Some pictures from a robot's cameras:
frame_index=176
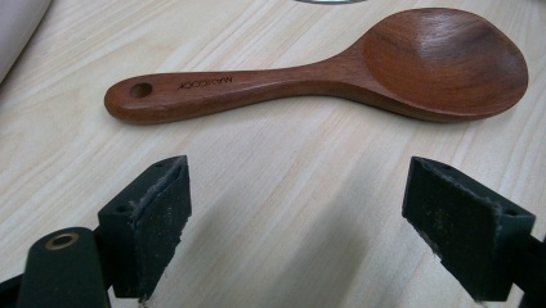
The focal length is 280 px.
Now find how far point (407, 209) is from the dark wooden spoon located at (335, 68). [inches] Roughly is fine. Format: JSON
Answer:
{"value_in": 3}
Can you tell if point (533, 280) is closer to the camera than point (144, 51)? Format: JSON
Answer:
{"value": true}
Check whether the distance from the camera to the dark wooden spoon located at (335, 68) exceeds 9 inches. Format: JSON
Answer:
{"value": false}
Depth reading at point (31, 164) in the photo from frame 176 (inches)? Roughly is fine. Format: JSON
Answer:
{"value_in": 5}
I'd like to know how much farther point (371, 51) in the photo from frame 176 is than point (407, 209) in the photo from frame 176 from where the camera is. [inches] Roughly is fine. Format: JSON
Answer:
{"value_in": 2}
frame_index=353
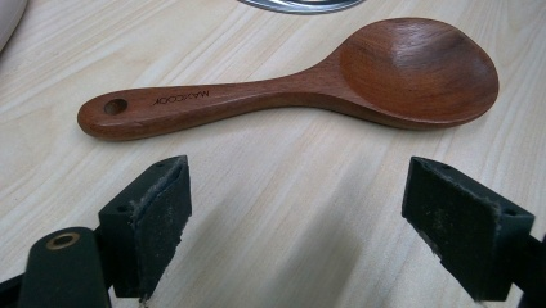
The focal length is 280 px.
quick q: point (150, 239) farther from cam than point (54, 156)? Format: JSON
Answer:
{"value": false}
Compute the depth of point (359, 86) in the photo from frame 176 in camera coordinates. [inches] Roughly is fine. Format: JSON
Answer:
{"value_in": 5}
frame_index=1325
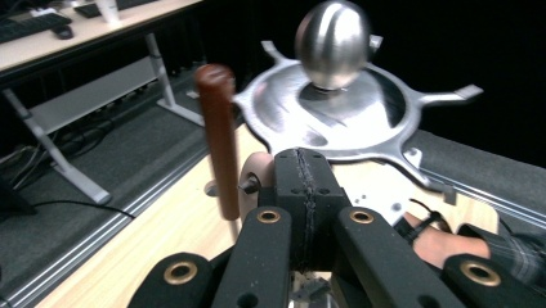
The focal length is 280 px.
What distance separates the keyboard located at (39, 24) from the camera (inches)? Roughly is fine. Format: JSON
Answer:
{"value_in": 42}
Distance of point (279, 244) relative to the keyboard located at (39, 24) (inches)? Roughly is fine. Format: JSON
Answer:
{"value_in": 56}
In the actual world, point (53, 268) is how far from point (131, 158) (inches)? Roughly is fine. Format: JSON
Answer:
{"value_in": 26}
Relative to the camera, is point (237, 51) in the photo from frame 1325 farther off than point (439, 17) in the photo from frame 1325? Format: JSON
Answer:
{"value": true}
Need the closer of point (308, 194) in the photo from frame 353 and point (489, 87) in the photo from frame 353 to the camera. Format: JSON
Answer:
{"value": "point (308, 194) in the photo from frame 353"}
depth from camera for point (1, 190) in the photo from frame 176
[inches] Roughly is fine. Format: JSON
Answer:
{"value_in": 5}
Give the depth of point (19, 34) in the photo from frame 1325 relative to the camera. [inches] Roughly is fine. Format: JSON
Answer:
{"value_in": 40}
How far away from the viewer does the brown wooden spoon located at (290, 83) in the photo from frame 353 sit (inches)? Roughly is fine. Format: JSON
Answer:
{"value_in": 5}
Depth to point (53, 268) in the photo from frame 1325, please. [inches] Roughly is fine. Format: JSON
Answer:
{"value_in": 46}
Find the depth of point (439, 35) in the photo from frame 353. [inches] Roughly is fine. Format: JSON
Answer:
{"value_in": 6}
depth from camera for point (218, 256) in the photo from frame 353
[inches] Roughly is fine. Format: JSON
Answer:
{"value_in": 4}
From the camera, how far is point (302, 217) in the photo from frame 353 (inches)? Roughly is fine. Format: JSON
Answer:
{"value_in": 5}
